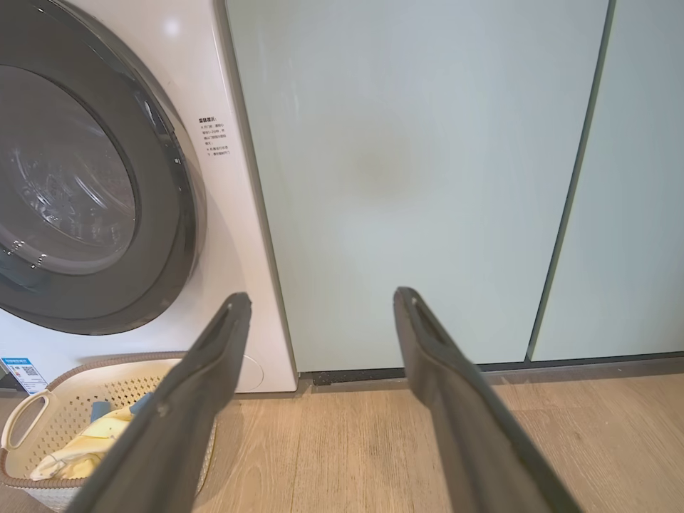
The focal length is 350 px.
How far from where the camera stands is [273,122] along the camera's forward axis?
41.7 cm

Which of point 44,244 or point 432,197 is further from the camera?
point 44,244

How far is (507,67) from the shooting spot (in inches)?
15.59

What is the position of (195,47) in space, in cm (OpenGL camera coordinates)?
(-16.2, 23.3, -37.3)

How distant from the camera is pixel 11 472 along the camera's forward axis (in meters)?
0.440

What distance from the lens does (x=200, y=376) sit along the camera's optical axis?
0.073 meters

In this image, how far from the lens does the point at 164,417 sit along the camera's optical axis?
0.063 m

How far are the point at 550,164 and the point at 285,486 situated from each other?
1.984 feet

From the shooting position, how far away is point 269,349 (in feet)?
1.994

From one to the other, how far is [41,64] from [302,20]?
29.7 cm

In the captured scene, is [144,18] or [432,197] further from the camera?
[432,197]

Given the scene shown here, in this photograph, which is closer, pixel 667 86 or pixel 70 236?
pixel 667 86

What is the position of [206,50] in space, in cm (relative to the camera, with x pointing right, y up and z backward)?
(-15.0, 23.0, -37.4)

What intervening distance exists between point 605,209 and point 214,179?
0.533m

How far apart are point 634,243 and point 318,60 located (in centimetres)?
51.1

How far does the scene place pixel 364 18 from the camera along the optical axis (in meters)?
0.365

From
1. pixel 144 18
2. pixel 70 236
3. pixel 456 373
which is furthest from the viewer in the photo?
pixel 70 236

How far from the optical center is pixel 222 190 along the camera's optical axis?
1.503ft

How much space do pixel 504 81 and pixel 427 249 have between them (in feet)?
0.749

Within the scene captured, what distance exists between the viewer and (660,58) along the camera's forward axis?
0.394m

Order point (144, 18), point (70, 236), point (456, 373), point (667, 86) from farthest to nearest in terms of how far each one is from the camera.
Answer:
point (70, 236) > point (667, 86) > point (144, 18) > point (456, 373)

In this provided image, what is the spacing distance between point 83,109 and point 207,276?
26.9 cm

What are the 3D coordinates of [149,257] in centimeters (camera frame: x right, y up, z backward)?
(-27.5, -0.2, -48.1)
